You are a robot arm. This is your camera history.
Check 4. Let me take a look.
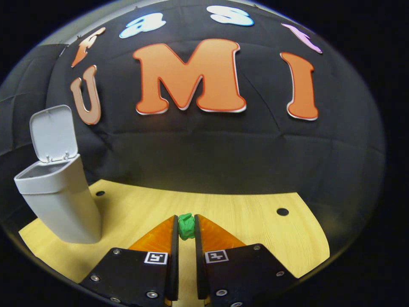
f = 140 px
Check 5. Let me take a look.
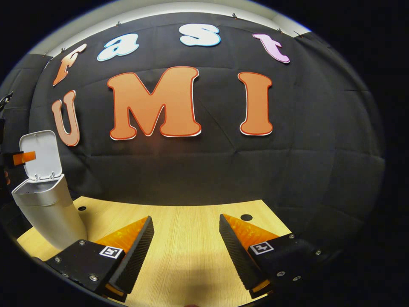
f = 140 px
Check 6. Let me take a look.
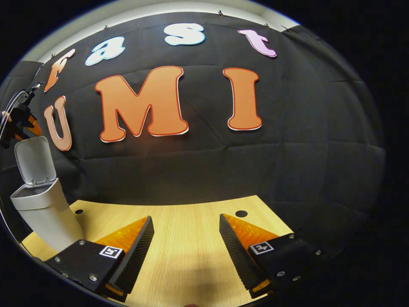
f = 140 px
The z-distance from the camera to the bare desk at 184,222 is 477 millimeters.
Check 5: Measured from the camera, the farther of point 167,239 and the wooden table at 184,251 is point 167,239.
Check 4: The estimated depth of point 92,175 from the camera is 586 millimeters.
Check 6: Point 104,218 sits 421 millimeters from the camera.
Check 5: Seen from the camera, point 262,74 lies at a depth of 482 millimeters.
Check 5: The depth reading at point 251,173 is 587 millimeters.
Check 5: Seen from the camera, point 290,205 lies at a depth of 681 millimeters.
